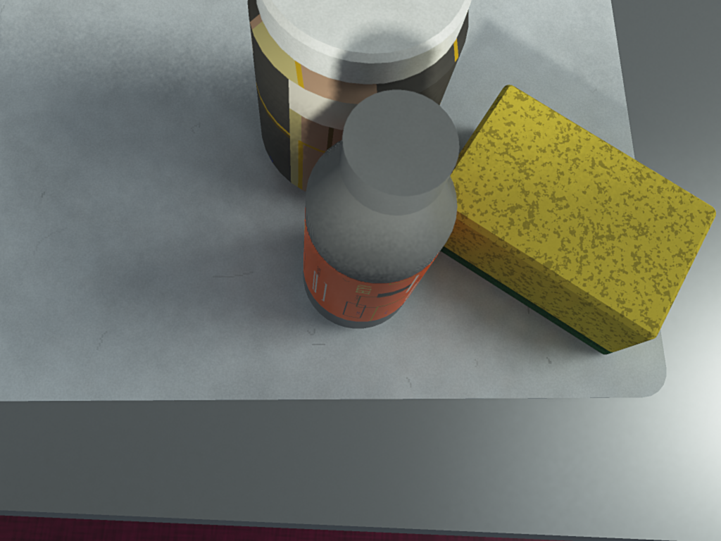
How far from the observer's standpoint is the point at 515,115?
26.2cm

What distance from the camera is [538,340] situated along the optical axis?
0.277m

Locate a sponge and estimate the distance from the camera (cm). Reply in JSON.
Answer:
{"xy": [572, 224], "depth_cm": 25.0}

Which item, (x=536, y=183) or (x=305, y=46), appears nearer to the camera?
(x=305, y=46)

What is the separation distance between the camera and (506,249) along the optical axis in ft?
0.808

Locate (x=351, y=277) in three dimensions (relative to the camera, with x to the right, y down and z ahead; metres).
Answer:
(-0.003, 0.002, 0.200)

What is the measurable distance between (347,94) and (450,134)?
0.175ft

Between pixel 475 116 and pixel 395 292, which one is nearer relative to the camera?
pixel 395 292

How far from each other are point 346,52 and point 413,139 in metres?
0.044

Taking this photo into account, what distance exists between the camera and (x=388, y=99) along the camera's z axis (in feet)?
0.535

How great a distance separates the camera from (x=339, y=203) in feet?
0.580

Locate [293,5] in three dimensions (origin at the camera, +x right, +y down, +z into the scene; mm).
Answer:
(-20, -79, 189)

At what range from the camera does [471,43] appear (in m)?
0.318

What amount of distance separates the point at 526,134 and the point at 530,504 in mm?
152

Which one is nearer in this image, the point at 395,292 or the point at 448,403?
the point at 395,292

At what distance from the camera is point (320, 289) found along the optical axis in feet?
0.773

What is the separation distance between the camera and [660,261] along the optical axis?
0.249 metres

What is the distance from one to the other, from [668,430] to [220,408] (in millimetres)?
191
